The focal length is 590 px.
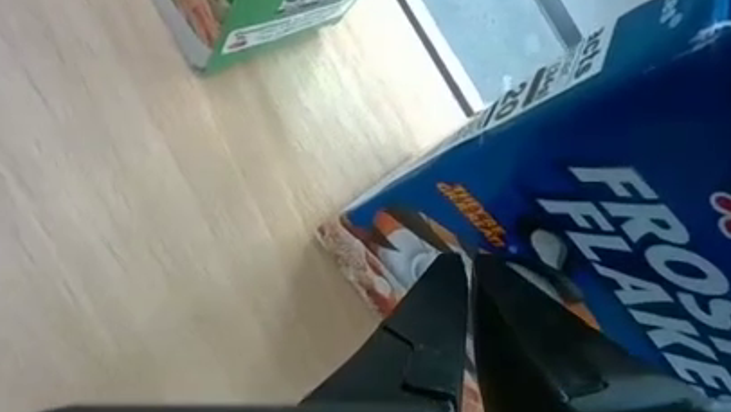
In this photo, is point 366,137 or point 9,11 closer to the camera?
point 9,11

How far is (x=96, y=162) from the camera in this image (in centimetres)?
13.9

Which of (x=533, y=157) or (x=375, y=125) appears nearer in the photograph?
(x=533, y=157)

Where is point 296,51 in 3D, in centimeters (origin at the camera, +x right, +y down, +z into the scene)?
(-1.9, -4.3, 16.3)

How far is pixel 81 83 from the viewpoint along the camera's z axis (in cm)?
14.0

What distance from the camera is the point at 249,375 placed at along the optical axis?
0.144m

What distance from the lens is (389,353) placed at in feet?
0.226

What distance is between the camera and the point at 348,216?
13.6 centimetres

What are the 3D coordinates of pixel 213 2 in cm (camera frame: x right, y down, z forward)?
(-3.0, -4.1, 11.8)

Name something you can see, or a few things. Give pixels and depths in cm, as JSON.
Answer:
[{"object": "blue box", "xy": [715, 207], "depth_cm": 6.6}]

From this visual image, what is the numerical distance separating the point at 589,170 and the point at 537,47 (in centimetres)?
138.9

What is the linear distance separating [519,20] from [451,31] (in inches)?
8.11

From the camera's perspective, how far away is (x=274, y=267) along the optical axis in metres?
0.150

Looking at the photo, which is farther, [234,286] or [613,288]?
[234,286]

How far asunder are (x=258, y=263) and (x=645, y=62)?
4.26 inches

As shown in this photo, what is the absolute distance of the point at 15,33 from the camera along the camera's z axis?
0.136 m

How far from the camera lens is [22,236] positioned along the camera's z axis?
0.428ft

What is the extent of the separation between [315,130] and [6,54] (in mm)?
72
